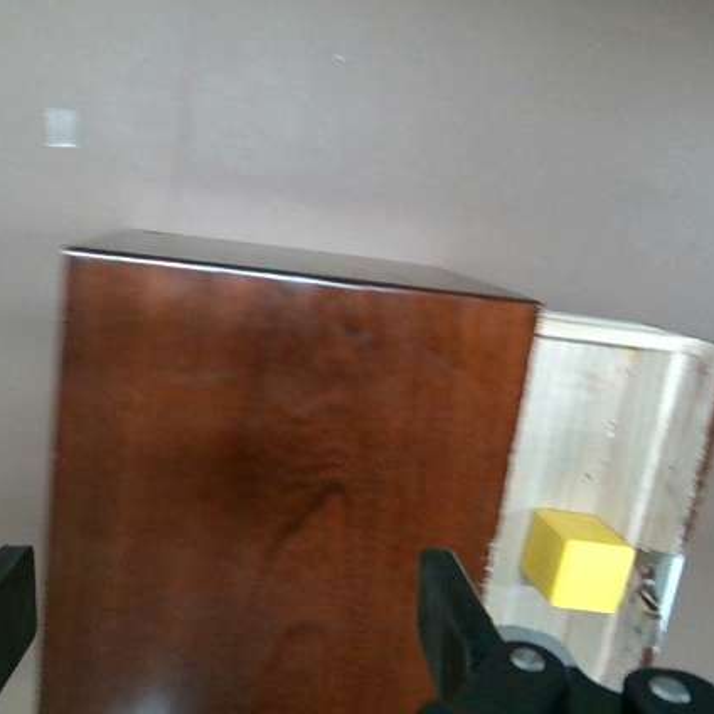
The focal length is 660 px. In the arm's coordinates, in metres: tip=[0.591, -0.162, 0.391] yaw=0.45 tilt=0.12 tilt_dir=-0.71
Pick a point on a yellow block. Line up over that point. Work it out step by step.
Yellow block: at (576, 561)
Going straight down, the gripper lands at: (232, 364)
Gap right in the picture ≈ 0.222 m
Gap up in the picture ≈ -0.155 m
Picture right, in the arm's axes = (cos(yaw), sin(yaw)) = (cos(0.45), sin(0.45)) = (0.900, 0.435)
Picture up, in the arm's axes = (-sin(yaw), cos(yaw)) = (-0.435, 0.900)
Move = gap right · picture right + gap up · picture up = 0.222 · (0.900, 0.435) + (-0.155) · (-0.435, 0.900) = (0.267, -0.043) m
New position = tip + move = (0.591, -0.162) + (0.267, -0.043) = (0.858, -0.205) m
Distance to move = √(0.267² + (-0.043)²) = 0.270 m
Lined up already (within 0.02 m)? 0.270 ≥ 0.02, so no
